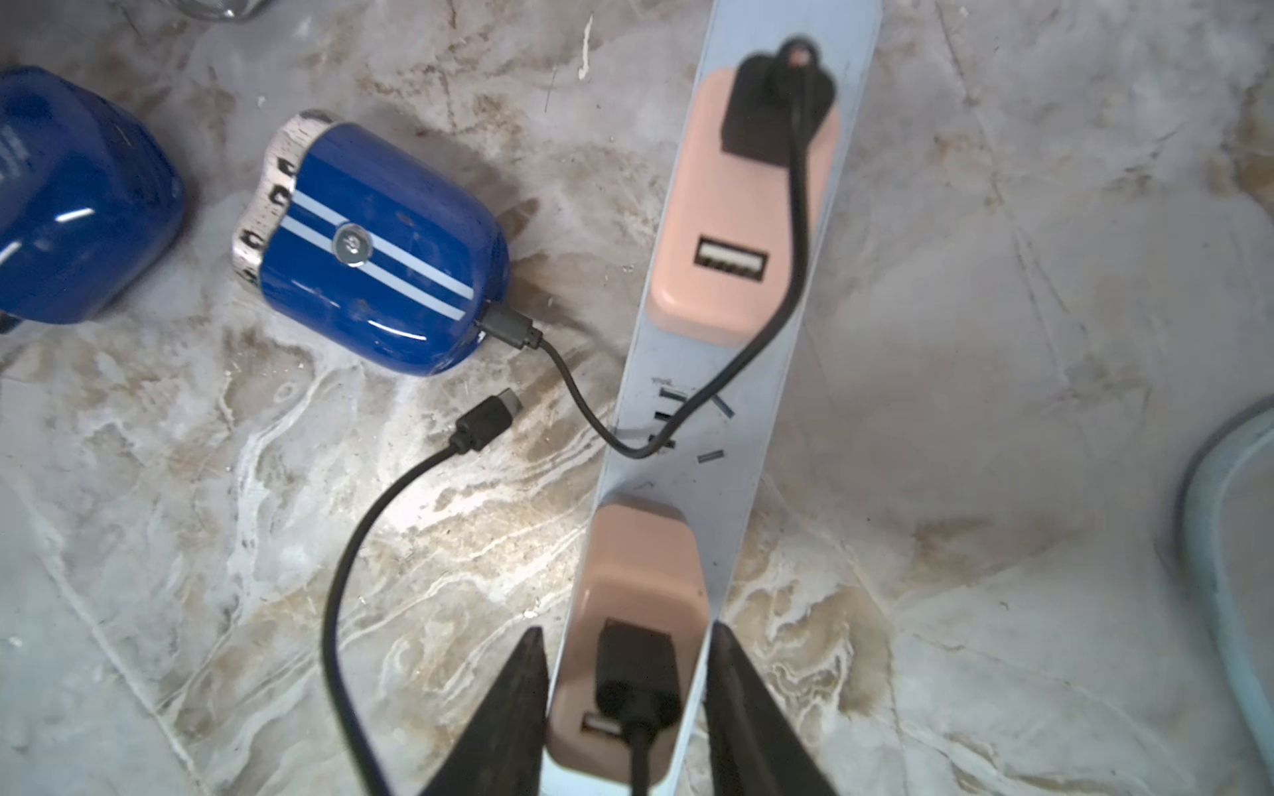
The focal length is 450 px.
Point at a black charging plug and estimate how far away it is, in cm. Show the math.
Location: (639, 689)
Endpoints: (598, 707), (681, 707)
Span in the image = 681 − 598 = 83 px
Physical span ≈ 1.4 cm
Distance from the camera = focal length × physical span ÷ span in the image = 450 × 1.4 ÷ 83 = 7.6 cm
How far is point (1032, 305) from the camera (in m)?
0.145
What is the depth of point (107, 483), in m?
0.162
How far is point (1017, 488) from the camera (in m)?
0.149
